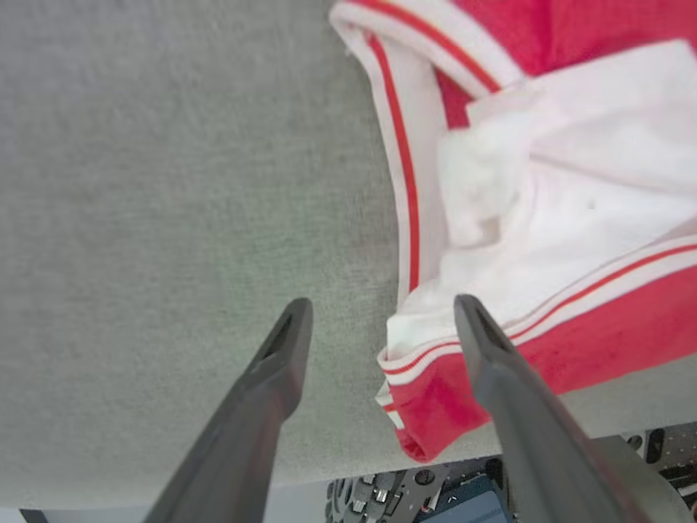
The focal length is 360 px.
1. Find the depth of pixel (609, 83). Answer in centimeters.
Looks like 9.8 cm.
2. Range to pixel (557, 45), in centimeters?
Looks like 10.3 cm.
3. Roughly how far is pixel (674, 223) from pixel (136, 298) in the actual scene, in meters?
Somewhere around 0.211 m.
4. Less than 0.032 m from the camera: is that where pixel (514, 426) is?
nope
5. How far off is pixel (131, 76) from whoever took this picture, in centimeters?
12.3 cm, roughly.
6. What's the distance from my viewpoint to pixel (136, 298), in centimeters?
Maybe 15.8 cm.
